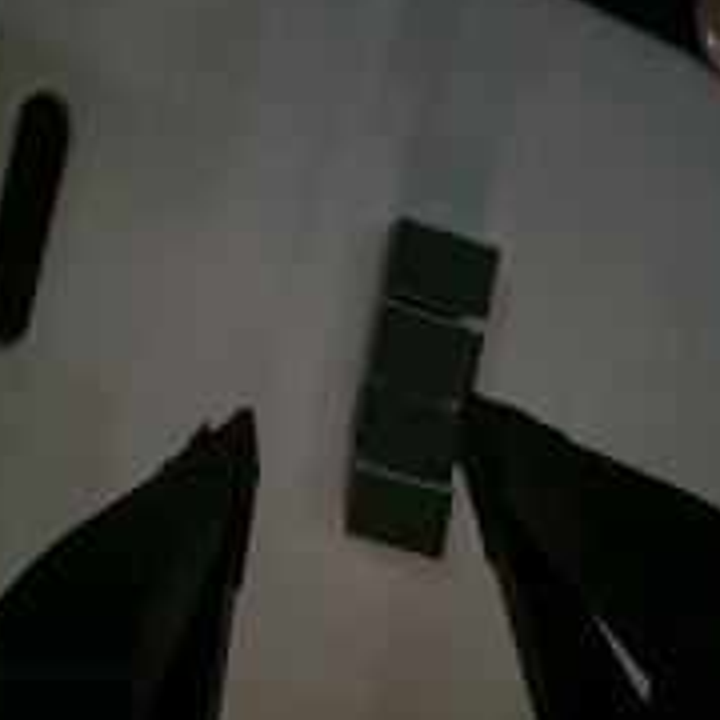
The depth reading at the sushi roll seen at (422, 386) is 0.288 meters.
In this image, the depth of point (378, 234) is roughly 0.298 meters.
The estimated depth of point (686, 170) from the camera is 0.311 meters.
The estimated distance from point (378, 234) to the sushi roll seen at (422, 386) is 0.058 meters.
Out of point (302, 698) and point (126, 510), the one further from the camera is point (302, 698).
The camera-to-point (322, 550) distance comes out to 0.307 meters.
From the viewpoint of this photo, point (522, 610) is 0.117 meters away.
